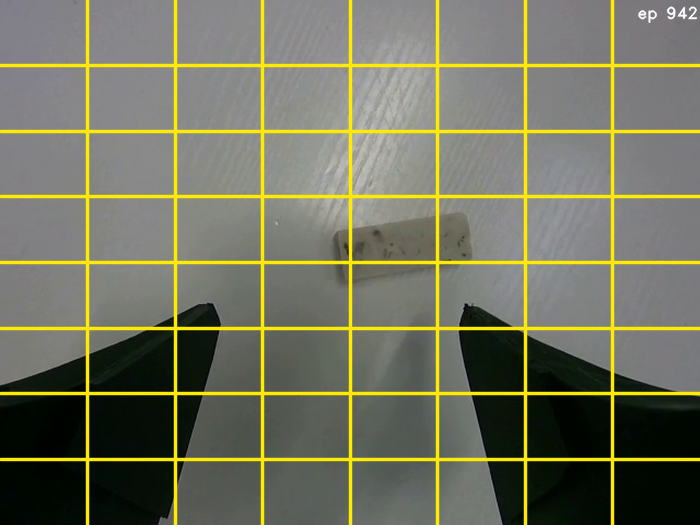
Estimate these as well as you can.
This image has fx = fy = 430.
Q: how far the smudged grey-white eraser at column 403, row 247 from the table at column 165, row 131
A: 106 mm or so.
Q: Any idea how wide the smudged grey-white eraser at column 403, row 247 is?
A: My estimate is 21 mm.
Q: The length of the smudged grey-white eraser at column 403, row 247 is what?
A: My estimate is 55 mm.
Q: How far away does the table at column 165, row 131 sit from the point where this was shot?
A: 170 mm.
